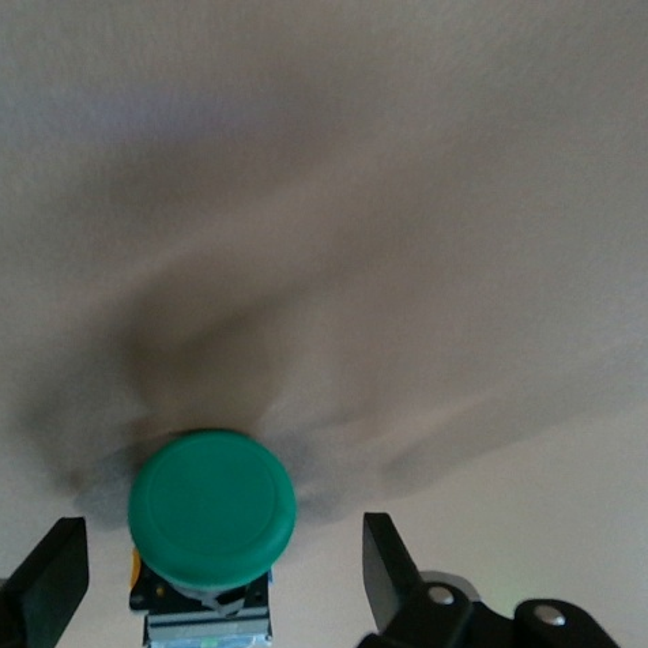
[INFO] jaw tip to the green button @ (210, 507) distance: 2.1 inches.
